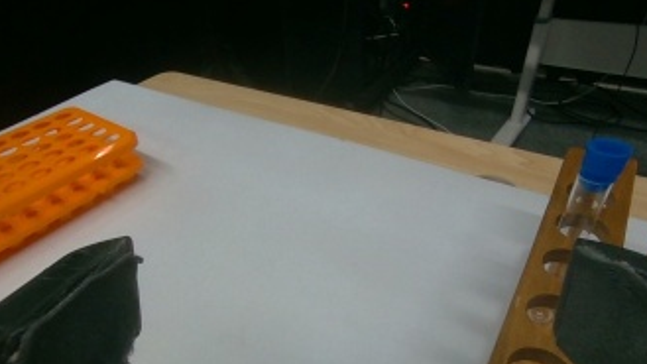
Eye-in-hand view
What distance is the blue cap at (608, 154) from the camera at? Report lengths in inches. 6.9 in from the camera.
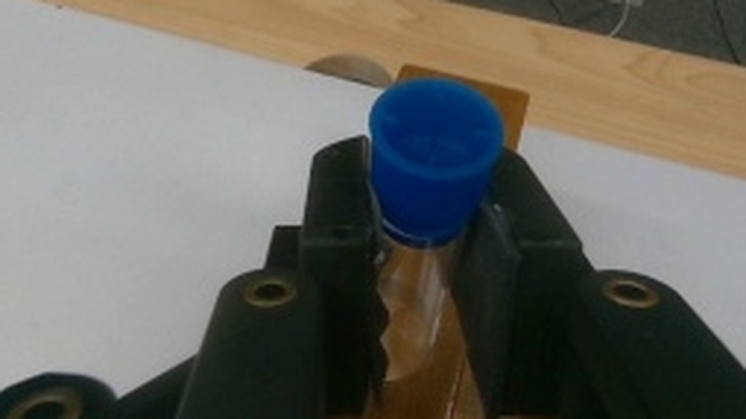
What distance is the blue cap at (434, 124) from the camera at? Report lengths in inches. 3.3 in from the camera.
